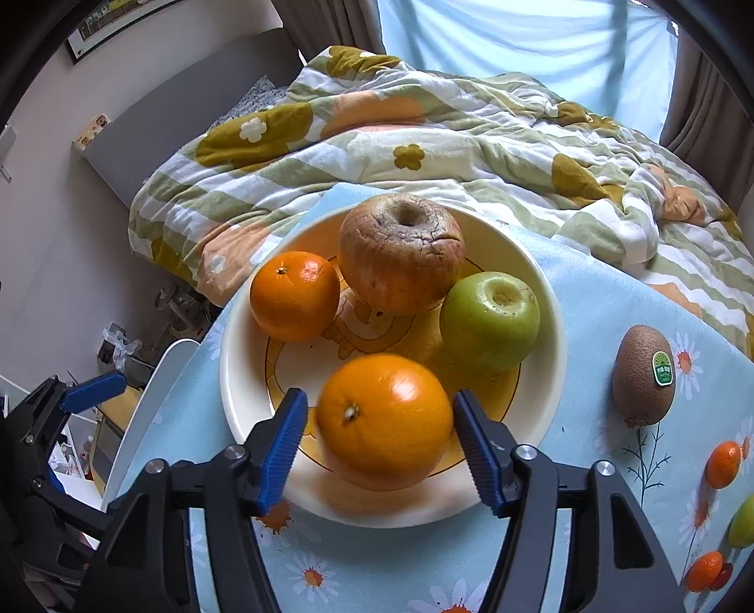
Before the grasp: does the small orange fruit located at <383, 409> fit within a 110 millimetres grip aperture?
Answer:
Yes.
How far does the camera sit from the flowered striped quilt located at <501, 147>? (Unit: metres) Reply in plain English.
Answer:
From the viewpoint of this photo, the flowered striped quilt located at <501, 147> is 0.472 metres away.
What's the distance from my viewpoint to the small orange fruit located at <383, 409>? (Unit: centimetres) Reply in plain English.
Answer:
In camera coordinates, the small orange fruit located at <383, 409> has a depth of 9.9 centimetres.
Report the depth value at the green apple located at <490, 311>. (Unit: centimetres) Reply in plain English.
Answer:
The range from the camera to the green apple located at <490, 311> is 12.1 centimetres.
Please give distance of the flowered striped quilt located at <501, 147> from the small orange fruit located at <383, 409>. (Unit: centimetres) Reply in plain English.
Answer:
The direct distance between the flowered striped quilt located at <501, 147> and the small orange fruit located at <383, 409> works out to 59.2 centimetres.
